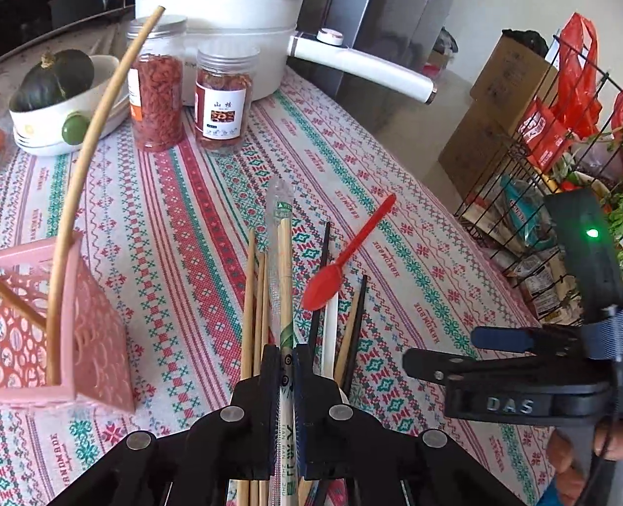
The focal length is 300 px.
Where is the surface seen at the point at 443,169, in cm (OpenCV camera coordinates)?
(53.2, -33.9, 110.8)

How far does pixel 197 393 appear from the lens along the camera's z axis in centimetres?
17.3

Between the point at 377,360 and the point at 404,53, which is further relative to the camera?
the point at 404,53

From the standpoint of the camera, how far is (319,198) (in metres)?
0.310

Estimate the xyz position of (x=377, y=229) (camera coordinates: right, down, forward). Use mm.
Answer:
(67, -25, 304)

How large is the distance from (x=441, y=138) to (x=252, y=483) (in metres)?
1.504

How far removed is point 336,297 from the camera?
243 mm

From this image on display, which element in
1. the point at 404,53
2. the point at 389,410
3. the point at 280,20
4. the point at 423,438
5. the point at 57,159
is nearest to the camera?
the point at 423,438

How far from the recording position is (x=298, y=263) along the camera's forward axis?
25.6 cm

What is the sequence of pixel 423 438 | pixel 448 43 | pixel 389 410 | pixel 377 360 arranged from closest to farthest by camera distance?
1. pixel 423 438
2. pixel 389 410
3. pixel 377 360
4. pixel 448 43

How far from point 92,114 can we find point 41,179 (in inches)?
3.71

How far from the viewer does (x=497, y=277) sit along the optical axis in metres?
0.312

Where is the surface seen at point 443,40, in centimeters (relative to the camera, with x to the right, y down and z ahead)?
(114.2, -179.7, 190.5)

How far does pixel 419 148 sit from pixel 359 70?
88.6 cm

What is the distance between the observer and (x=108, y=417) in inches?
5.62

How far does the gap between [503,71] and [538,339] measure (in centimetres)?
99.7

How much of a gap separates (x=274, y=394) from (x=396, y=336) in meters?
0.175

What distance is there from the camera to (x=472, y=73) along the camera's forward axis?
209.2 centimetres

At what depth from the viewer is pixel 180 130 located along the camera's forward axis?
30.1 cm

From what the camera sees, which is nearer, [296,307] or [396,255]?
[296,307]

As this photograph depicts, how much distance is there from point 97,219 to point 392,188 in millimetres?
322

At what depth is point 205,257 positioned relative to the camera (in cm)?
23.6

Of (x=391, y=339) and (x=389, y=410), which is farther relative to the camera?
(x=391, y=339)
